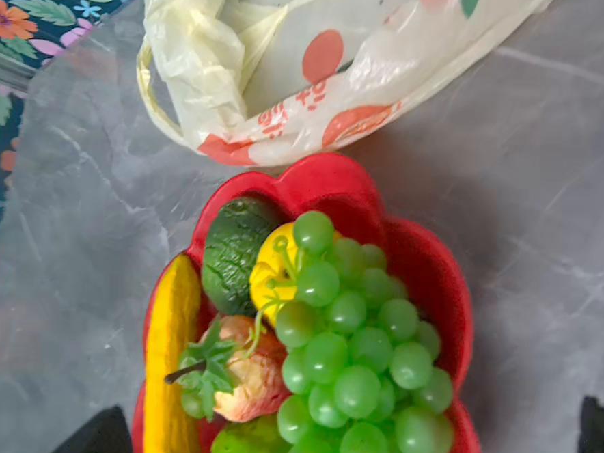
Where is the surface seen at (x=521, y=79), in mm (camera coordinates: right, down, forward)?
(132, -82, 257)

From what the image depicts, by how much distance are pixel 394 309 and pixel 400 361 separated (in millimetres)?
21

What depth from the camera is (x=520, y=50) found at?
0.852 feet

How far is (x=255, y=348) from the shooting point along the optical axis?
0.249 meters

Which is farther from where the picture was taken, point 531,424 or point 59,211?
point 59,211

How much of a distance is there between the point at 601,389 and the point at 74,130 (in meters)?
0.635

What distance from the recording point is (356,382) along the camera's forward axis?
0.617 feet

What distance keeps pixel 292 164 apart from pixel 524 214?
0.463 feet

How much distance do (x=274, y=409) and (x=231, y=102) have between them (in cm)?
20.4

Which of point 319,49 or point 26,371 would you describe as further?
point 26,371

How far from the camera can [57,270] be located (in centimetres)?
57.5

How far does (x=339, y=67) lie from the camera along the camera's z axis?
1.153 ft

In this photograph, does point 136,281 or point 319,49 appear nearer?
point 319,49

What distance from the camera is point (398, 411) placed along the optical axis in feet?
0.667

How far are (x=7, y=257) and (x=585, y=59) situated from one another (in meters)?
0.713

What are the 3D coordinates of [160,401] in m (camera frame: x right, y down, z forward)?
(-0.085, 0.100, 0.311)

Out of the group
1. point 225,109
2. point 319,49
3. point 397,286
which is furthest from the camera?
point 319,49

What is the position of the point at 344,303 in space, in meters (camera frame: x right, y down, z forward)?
(0.020, 0.031, 0.206)

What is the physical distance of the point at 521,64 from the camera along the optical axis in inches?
10.16

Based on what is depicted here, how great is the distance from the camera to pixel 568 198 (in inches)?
9.13

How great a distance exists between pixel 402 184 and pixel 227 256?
0.394 feet

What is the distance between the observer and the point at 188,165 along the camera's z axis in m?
0.453

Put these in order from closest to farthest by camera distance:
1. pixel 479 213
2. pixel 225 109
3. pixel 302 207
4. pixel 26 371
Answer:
pixel 479 213 → pixel 302 207 → pixel 225 109 → pixel 26 371
